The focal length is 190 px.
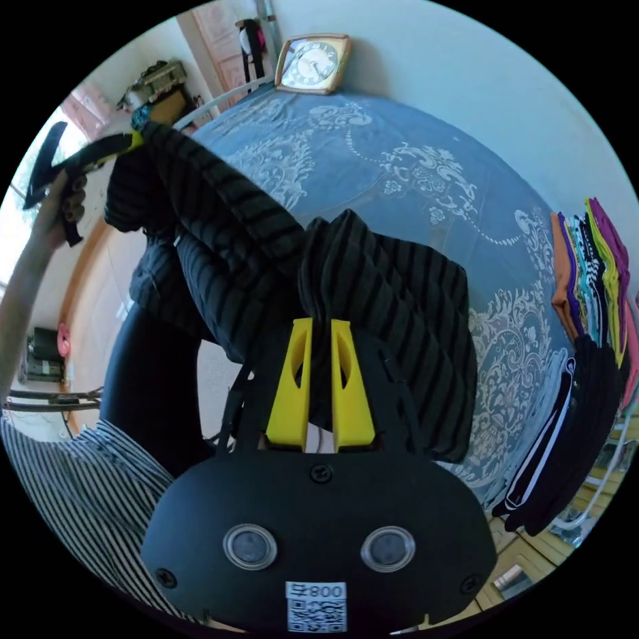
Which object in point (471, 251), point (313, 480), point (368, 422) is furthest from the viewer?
point (471, 251)

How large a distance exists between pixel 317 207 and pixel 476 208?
1.236 ft

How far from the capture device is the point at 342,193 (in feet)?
1.142

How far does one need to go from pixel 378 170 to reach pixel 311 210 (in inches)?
7.78

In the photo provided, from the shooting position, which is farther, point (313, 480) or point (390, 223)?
point (390, 223)

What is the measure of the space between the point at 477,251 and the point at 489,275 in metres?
0.054

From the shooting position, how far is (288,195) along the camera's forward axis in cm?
35.9

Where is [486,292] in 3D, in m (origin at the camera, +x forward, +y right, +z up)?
(0.279, 0.318, 0.055)

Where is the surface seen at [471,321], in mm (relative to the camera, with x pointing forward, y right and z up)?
(273, 268, -1)

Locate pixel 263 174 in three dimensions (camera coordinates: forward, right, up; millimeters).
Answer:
(377, -137, 352)

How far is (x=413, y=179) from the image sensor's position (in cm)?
34.1

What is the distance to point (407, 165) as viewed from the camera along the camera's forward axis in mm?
351

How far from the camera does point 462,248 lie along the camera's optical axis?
0.301 metres

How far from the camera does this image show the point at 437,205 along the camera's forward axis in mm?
323

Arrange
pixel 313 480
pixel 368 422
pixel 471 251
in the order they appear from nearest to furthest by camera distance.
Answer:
pixel 313 480
pixel 368 422
pixel 471 251

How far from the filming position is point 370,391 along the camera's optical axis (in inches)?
2.92

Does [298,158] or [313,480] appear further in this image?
[298,158]

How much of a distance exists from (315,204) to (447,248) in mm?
273

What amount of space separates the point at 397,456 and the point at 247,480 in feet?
0.147

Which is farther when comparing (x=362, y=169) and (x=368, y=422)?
(x=362, y=169)

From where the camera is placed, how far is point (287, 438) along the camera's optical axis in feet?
0.190

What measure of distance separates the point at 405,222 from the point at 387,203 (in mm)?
57

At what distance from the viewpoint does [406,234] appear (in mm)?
317
